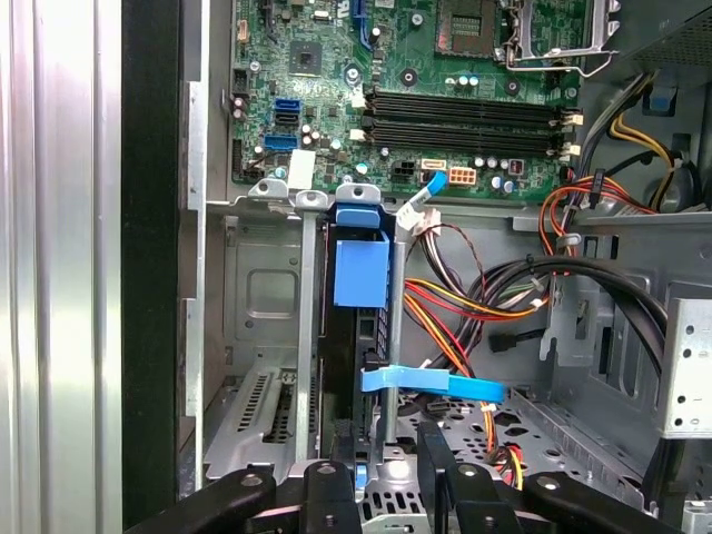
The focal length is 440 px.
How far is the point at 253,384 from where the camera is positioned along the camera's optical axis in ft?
0.95

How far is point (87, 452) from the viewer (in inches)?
12.82

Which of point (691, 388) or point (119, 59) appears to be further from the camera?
point (691, 388)

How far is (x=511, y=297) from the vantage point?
1.034 feet

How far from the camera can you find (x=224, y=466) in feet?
0.60

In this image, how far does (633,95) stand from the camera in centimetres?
29.9

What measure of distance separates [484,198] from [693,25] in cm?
14.7

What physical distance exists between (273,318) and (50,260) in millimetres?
164

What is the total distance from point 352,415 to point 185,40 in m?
0.15

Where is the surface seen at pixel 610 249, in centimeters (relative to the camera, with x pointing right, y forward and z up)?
(17.5, 30.1, 1.6)

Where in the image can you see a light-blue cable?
(434, 384)

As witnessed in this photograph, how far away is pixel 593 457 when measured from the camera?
23.1 centimetres

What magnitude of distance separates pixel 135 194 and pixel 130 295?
0.03 m

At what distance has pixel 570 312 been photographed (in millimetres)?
283

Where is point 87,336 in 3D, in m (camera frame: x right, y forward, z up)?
(-0.197, 0.319, -0.046)

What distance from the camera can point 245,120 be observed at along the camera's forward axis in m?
0.29

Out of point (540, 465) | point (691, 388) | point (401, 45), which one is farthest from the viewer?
point (401, 45)

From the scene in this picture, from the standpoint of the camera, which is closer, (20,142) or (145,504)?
(145,504)
